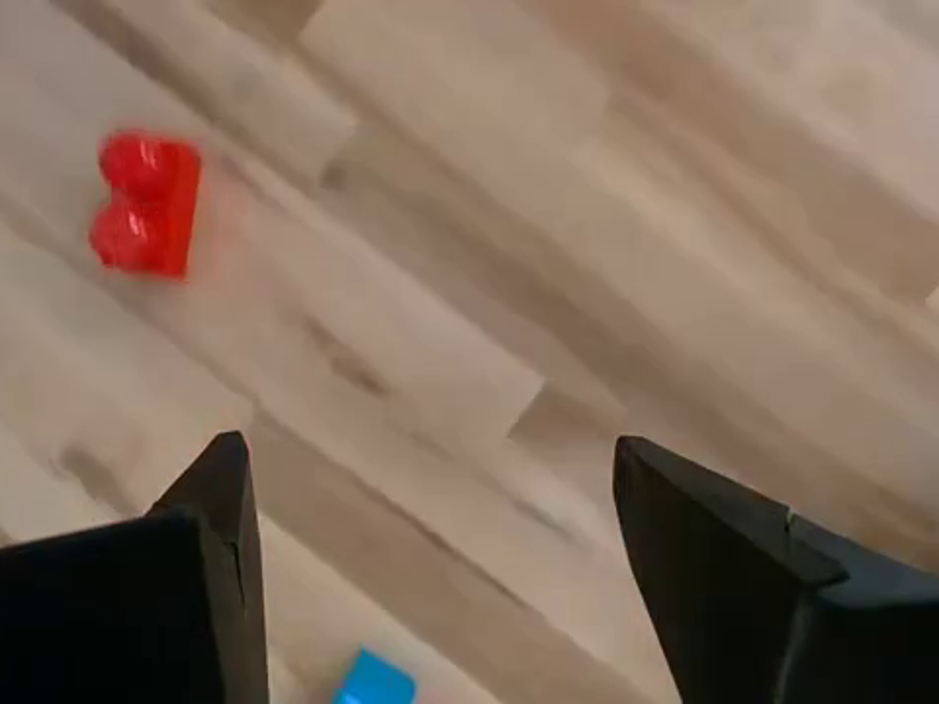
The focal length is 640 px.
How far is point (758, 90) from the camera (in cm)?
29.0
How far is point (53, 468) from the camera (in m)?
0.309
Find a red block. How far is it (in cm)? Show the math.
Location: (151, 165)
Opposite edges: (135, 270), (154, 133)
Apparent span = √((154 - 135)² + (270 - 133)²) = 138 px
Real span ≈ 6.2 cm
Depth = focal length × real span / apparent span = 640 × 6.2 / 138 = 28.8 cm
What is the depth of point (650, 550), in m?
0.092
